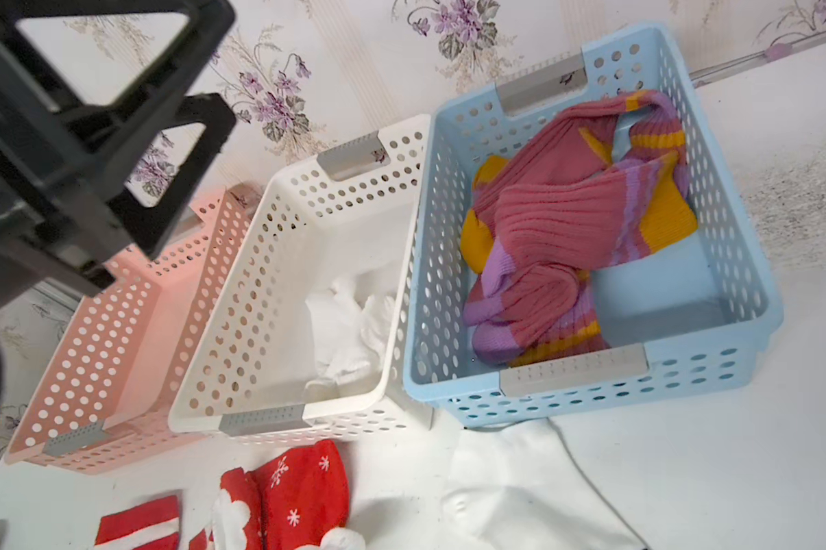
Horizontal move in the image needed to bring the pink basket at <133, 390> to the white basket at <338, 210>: right.
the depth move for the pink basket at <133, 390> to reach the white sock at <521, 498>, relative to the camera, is closer
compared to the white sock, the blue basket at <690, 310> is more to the right in this shot.
